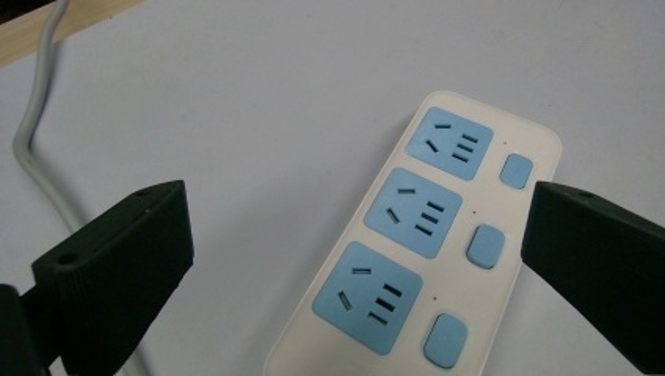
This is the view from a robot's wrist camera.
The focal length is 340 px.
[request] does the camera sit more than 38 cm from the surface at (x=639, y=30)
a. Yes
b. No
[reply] b.
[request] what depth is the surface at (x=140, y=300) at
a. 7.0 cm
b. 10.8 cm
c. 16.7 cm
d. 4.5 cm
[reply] a.
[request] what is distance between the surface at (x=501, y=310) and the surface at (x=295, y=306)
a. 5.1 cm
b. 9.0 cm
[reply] b.
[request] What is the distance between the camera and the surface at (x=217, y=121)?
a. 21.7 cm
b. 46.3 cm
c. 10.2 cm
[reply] a.
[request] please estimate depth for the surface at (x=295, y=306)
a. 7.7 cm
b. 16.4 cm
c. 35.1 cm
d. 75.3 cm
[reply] b.
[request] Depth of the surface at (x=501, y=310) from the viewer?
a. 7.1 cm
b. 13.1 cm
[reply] b.
